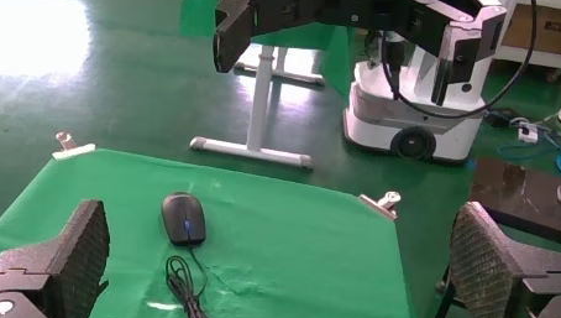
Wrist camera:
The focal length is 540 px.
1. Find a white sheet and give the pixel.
Not in the image
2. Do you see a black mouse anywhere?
Yes
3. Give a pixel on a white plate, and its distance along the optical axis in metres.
White plate not visible
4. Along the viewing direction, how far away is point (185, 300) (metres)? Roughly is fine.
0.77
